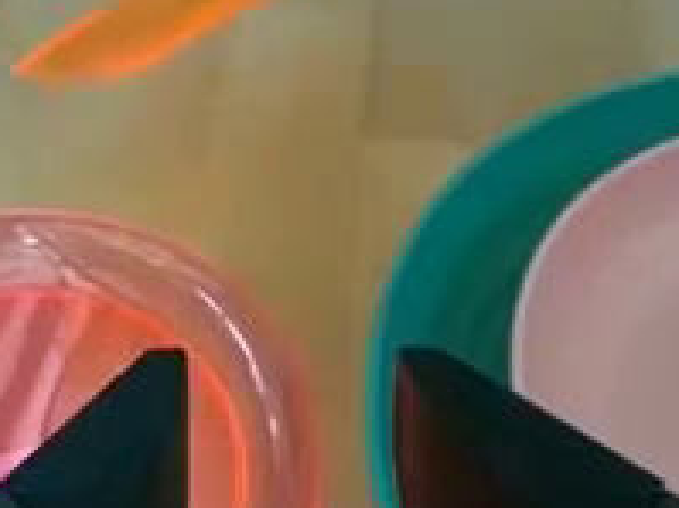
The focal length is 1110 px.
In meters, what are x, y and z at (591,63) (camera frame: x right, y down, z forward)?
(0.085, -0.066, 0.395)

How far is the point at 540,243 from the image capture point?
0.27 m

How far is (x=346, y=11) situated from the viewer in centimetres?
41.4

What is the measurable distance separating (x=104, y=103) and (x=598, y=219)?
0.17m

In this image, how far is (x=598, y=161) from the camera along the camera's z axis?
0.956 ft

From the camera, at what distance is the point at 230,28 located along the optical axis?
0.40 metres

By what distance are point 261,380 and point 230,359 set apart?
10 mm

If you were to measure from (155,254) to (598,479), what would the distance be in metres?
0.24

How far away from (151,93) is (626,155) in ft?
0.53

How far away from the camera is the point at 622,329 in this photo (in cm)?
27.5

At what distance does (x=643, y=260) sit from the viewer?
28.3cm

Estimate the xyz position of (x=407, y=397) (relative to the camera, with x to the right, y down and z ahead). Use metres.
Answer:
(0.006, 0.013, 0.101)

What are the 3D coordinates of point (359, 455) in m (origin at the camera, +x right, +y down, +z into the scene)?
(0.004, 0.048, 0.271)

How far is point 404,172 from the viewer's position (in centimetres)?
34.7

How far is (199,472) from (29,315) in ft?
0.23

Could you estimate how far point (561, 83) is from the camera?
386 mm

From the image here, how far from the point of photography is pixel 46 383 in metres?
0.28
